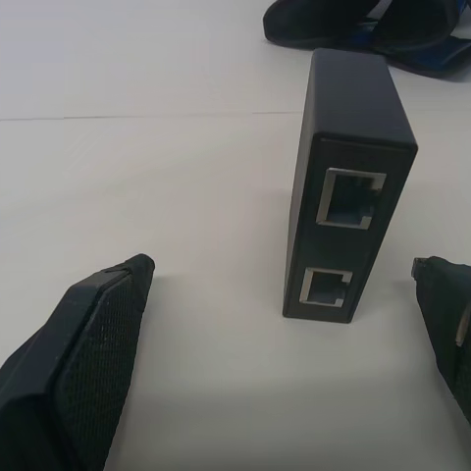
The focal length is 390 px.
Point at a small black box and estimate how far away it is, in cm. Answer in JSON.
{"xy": [357, 149], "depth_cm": 7.0}
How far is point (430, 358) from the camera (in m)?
0.10
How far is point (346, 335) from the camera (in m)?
0.10
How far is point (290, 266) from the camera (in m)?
0.09
